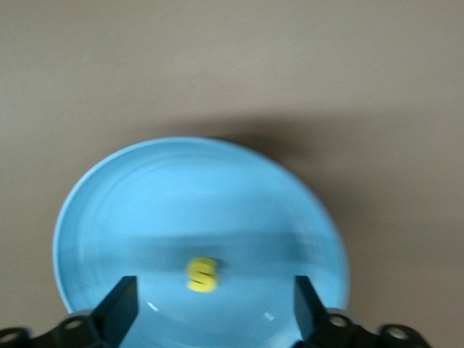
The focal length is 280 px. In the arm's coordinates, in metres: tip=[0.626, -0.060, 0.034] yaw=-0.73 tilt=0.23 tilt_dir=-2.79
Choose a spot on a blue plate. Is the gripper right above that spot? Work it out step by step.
Blue plate: at (168, 202)
Spot straight below the gripper: (225, 250)
Error right in the picture ≈ -0.039 m
Error up in the picture ≈ 0.035 m
Picture right, in the arm's axes = (cos(yaw), sin(yaw)) = (cos(-0.73), sin(-0.73)) = (0.745, -0.667)
Picture up, in the arm's axes = (-sin(yaw), cos(yaw)) = (0.667, 0.745)
Move = error right * picture right + error up * picture up = -0.039 * (0.745, -0.667) + 0.035 * (0.667, 0.745) = (-0.006, 0.052) m
Goal = tip + move = (0.626, -0.060) + (-0.006, 0.052) = (0.620, -0.008) m
Distance to move = sqrt((-0.006)^2 + 0.052^2) = 0.052 m
Lined up (within 0.02 m)? 0.052 >= 0.02, so no
